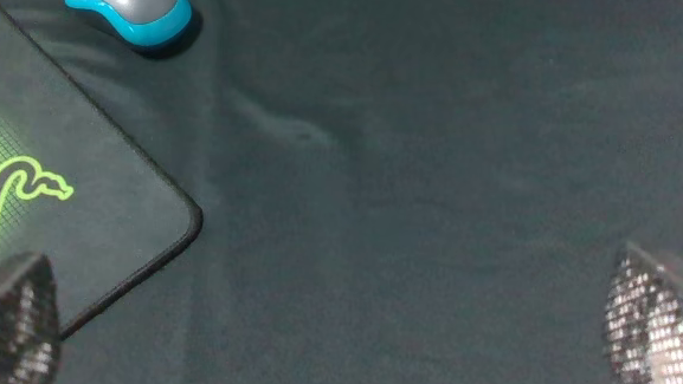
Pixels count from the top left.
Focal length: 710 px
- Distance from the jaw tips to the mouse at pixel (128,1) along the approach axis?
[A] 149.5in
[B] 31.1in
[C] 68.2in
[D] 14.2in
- D
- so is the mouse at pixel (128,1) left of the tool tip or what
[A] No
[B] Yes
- B
